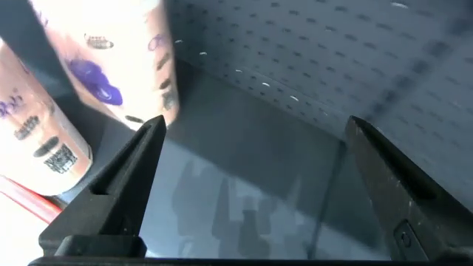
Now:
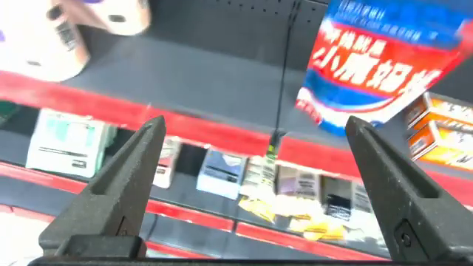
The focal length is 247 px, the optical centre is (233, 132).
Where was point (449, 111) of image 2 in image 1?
out of view
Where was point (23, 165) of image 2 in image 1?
hidden
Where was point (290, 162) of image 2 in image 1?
out of view
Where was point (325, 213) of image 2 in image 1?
out of view
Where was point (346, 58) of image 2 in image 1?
out of view
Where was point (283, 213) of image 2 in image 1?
out of view
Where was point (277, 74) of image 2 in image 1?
[307, 230]
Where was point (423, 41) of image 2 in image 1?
out of view
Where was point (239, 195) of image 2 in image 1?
out of view
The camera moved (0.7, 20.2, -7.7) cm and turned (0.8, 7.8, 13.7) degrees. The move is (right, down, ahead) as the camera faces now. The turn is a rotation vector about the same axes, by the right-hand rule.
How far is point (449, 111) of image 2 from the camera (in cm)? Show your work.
Match in image 1: out of view, so can't triangulate
Estimated depth ≈ 32.4 cm
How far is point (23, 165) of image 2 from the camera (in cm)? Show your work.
Match in image 1: hidden, so can't triangulate
Estimated depth ≈ 68.1 cm
